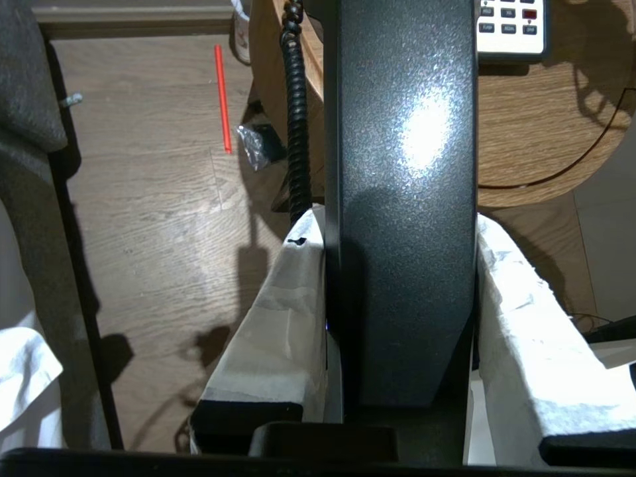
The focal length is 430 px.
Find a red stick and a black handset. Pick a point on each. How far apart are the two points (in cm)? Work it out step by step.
Red stick: pixel (222, 100), depth ≈ 90.1 cm
Black handset: pixel (401, 132), depth ≈ 8.9 cm
Difference in the image plane ≈ 40.0 cm
Depth difference = 90.1 - 8.9 = 81.2 cm
Distance = √(difference in the image plane² + depth difference²) = √(40.0² + 81.2²) = 90.5 cm
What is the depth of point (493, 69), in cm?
41.2
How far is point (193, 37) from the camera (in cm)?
89.5
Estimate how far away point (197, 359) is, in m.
0.842
